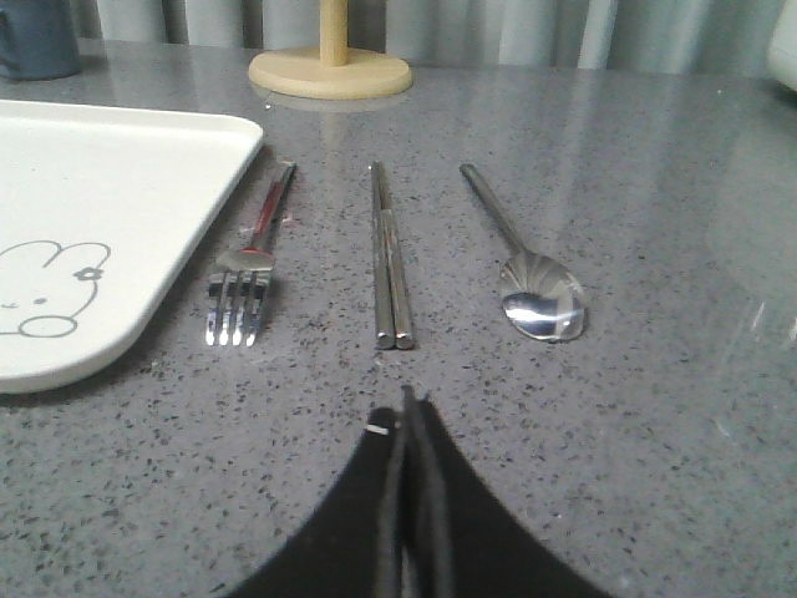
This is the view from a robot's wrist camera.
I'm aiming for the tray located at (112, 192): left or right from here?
Easy: left.
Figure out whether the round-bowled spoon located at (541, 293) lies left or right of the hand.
Right, that's it.
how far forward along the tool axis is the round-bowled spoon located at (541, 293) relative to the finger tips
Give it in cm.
I'd say 15.4 cm.
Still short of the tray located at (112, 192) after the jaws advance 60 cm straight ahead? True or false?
False.
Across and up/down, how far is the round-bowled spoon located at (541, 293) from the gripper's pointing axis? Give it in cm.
Move 6.0 cm to the right and 2.7 cm down.
